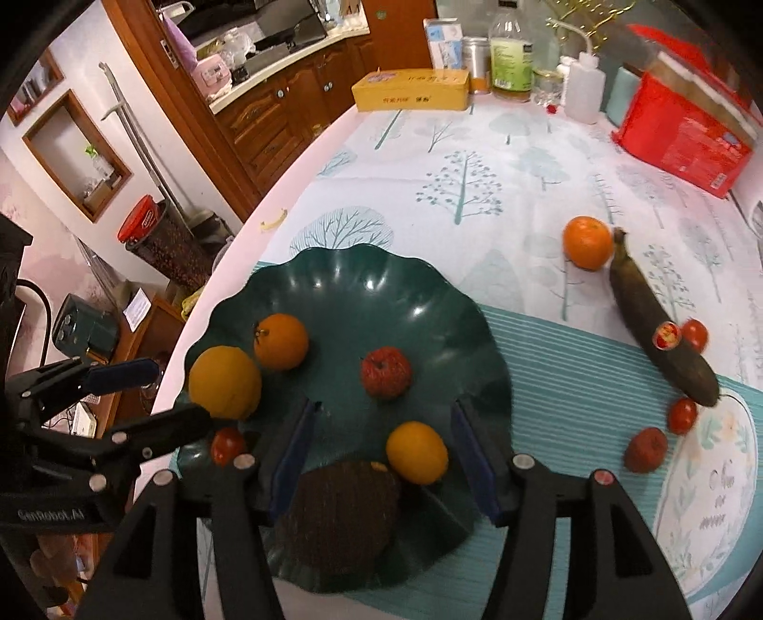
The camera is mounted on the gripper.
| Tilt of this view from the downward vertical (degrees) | 31° |
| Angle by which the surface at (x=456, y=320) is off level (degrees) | 30° |
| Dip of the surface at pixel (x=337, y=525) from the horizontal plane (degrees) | 14° |
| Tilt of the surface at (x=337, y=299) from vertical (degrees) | 75° |
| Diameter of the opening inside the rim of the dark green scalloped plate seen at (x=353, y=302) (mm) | 219 mm |
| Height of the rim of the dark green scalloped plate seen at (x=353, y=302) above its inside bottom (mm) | 19 mm |
